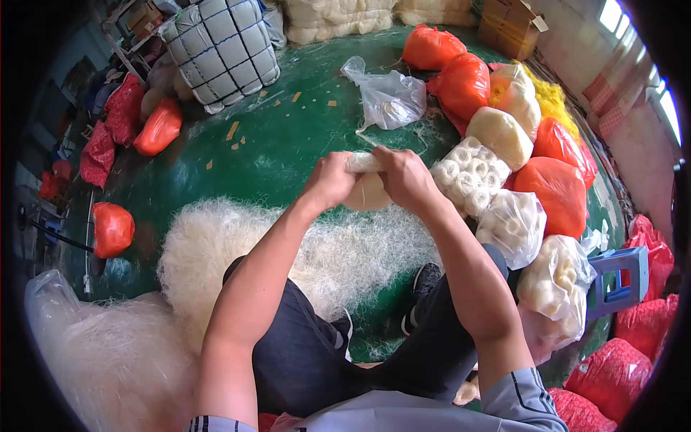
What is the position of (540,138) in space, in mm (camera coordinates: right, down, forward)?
(983, -410, 772)

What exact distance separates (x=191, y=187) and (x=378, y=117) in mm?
1103

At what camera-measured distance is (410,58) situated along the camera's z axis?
1178 millimetres

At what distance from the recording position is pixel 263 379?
0.989ft

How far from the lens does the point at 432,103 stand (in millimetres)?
1103

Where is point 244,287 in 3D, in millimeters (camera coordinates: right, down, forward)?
(-141, 93, 258)

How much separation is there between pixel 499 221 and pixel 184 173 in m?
1.655

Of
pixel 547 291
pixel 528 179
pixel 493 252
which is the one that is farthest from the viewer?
pixel 528 179

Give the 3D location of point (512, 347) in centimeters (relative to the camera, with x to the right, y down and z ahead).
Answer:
(21.8, 17.6, 20.0)

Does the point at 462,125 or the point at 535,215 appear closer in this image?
the point at 535,215

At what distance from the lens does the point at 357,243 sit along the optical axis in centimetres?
85.9

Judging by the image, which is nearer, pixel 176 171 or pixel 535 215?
pixel 535 215

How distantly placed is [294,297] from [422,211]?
266 millimetres

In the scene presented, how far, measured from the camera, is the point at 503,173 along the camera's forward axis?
2.490ft

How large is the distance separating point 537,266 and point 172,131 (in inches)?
87.49

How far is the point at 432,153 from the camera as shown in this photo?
0.998 m

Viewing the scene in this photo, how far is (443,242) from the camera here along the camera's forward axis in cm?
29.9

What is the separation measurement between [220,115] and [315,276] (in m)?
1.221

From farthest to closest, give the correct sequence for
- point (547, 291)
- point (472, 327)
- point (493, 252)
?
point (547, 291)
point (493, 252)
point (472, 327)

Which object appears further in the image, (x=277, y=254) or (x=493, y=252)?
(x=493, y=252)

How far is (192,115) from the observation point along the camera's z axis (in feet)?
3.919

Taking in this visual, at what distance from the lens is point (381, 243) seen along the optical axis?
0.847 metres

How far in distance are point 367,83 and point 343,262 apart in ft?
3.263
